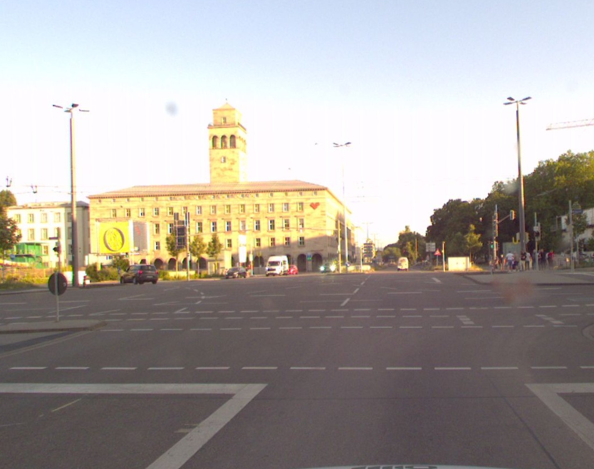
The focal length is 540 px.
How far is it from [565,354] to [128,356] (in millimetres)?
7188

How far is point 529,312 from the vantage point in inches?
552

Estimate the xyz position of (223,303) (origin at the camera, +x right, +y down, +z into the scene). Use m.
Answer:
(-2.59, 2.57, 20.86)

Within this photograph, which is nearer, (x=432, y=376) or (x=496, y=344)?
(x=432, y=376)

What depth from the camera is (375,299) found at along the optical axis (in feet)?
63.8

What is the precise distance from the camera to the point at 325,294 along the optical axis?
23428 mm

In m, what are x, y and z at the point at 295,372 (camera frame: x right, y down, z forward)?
(0.02, 1.92, 7.59)

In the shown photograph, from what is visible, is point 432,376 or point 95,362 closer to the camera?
point 432,376

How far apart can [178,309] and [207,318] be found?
398cm

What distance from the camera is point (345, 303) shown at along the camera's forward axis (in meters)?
18.5

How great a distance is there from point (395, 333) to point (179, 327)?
5.32 m

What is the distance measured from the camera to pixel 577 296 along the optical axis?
1724 cm

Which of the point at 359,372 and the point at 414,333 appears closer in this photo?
the point at 359,372

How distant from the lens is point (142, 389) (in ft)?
22.5

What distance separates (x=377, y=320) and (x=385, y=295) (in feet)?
26.1

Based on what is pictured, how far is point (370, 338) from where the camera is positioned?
416 inches

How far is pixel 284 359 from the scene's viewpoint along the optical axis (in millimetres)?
8509

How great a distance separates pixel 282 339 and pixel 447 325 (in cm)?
382

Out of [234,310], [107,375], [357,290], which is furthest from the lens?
[357,290]

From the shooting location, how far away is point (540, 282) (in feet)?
77.0

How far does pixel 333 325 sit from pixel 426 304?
5.51 m

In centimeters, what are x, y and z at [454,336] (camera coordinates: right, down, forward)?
(321, 204, 1041)

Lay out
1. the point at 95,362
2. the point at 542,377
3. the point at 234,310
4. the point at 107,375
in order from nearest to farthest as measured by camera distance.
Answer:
the point at 542,377
the point at 107,375
the point at 95,362
the point at 234,310
